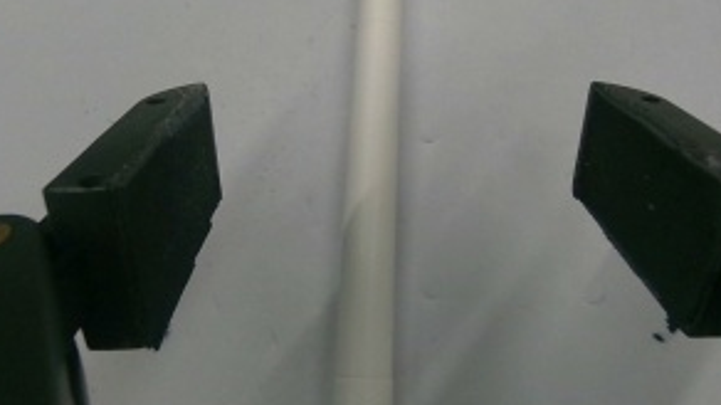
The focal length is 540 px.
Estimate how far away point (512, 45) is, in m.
0.153
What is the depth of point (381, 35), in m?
0.152
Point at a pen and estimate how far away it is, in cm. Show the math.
Location: (371, 191)
Opposite edges: (343, 198), (395, 199)
Span in pixels = sqrt((395 - 343)^2 + (199 - 198)^2) = 52 px
Real span: about 1.3 cm
Distance = focal length * real span / span in pixels = 540 * 1.3 / 52 = 13.5 cm
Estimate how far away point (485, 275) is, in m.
0.128
